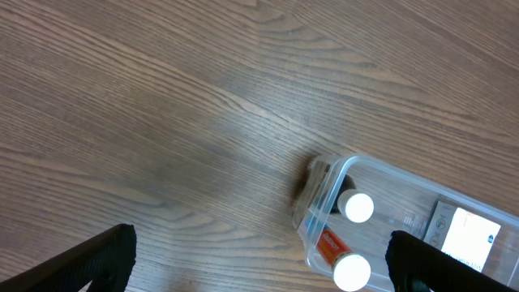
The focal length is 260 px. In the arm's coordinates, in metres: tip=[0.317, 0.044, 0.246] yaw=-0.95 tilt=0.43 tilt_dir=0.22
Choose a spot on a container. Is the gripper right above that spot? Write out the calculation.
Container: at (411, 199)
Spot straight below the gripper: (225, 159)
Gap right in the image ≈ 0.279 m
Gap up in the image ≈ -0.064 m
Image right, in the arm's axes = (cos(yaw), sin(yaw)) = (cos(-0.95), sin(-0.95)) = (0.582, -0.813)
Image up, in the arm's axes = (-sin(yaw), cos(yaw)) = (0.813, 0.582)
Move = gap right × image right + gap up × image up = 0.279 × (0.582, -0.813) + (-0.064) × (0.813, 0.582) = (0.110, -0.264) m
New position = tip + move = (0.317, 0.044) + (0.110, -0.264) = (0.427, -0.220) m
Length of the move = √(0.110² + (-0.264)²) = 0.286 m
Lined up (within 0.02 m)? 0.286 ≥ 0.02, so no
